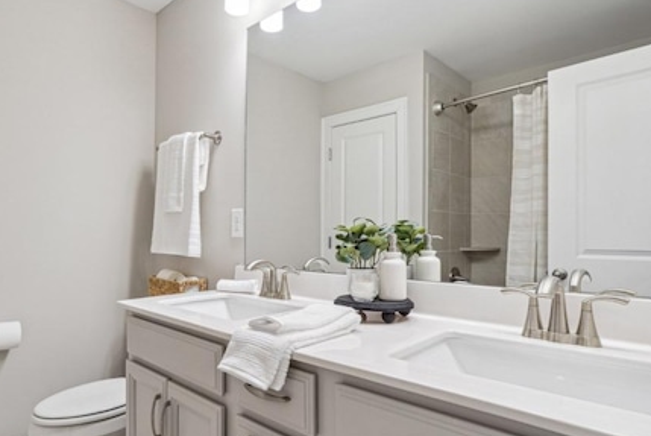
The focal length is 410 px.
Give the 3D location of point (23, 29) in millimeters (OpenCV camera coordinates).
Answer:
(-1414, -878, 1803)

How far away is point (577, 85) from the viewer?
1.11m

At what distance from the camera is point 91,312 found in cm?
201

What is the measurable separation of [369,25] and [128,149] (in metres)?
1.45

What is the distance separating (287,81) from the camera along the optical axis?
171cm

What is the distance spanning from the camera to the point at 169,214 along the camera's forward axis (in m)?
2.00

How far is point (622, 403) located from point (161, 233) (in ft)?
6.08

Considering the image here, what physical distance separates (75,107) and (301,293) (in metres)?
1.49

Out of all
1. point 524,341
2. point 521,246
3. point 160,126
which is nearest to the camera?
point 524,341

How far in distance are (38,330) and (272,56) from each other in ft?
5.47

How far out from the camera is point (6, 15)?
1.76 meters

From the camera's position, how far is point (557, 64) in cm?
114

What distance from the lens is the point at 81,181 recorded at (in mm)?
1982

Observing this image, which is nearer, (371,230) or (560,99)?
(560,99)

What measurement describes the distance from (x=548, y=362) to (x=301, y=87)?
4.07 feet

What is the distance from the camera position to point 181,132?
7.02 feet

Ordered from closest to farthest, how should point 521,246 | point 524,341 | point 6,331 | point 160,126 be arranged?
1. point 524,341
2. point 521,246
3. point 6,331
4. point 160,126

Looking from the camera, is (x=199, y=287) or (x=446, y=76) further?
(x=199, y=287)

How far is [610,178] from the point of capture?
3.44ft

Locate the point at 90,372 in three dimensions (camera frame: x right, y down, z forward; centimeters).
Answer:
(-123, 81, 199)

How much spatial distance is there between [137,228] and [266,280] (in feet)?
3.53

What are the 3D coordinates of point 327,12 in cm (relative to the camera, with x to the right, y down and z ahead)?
(-1, -76, 159)

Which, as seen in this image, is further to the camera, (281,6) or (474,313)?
(281,6)
